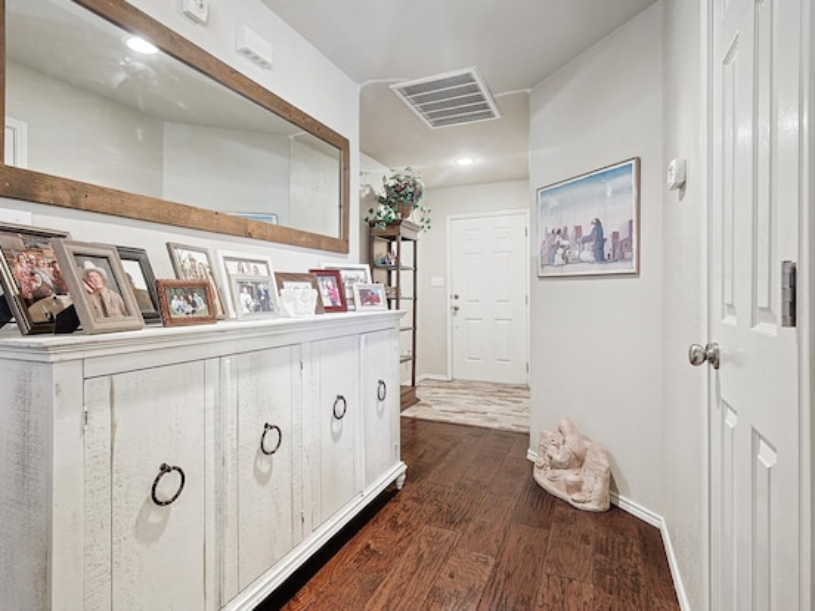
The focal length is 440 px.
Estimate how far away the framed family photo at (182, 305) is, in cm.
132.7
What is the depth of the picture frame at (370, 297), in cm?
248.4
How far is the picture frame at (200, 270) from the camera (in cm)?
158.1
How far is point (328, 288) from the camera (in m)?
2.25
